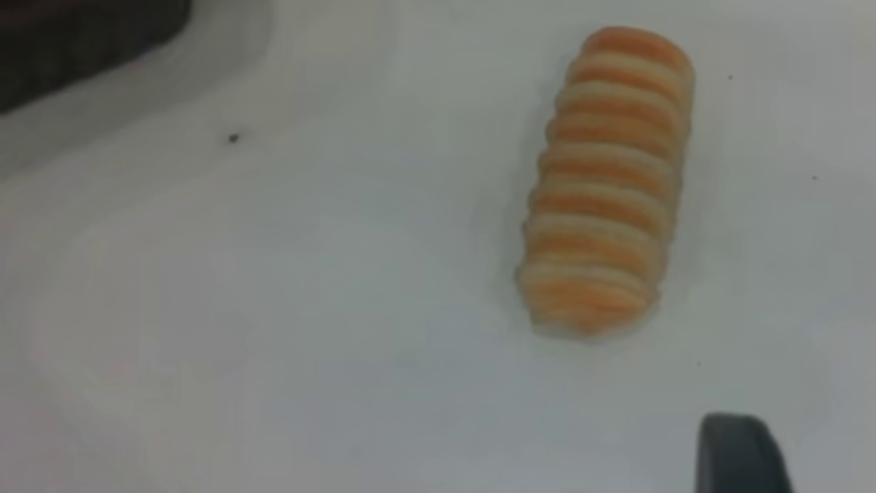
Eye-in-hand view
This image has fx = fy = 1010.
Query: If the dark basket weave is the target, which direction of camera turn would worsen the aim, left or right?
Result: right
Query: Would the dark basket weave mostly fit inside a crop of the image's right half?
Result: no
